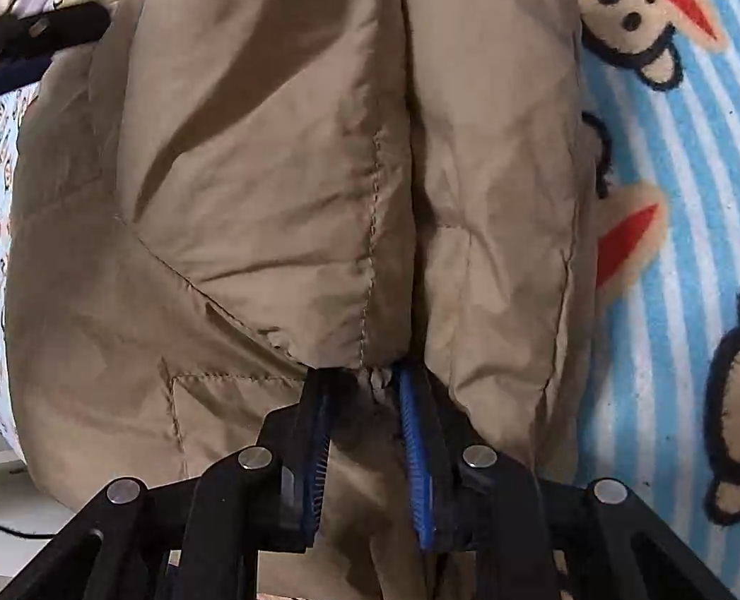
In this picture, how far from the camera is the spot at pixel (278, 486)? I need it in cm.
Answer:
7.5 centimeters
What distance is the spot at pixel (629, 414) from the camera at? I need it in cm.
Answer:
12.5 centimeters
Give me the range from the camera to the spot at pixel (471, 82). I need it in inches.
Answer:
3.7 inches
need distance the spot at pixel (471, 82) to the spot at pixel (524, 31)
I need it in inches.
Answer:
0.8 inches
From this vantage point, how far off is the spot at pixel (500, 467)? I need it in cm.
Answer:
7.4 centimeters
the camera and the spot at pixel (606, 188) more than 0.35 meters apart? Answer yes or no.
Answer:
no
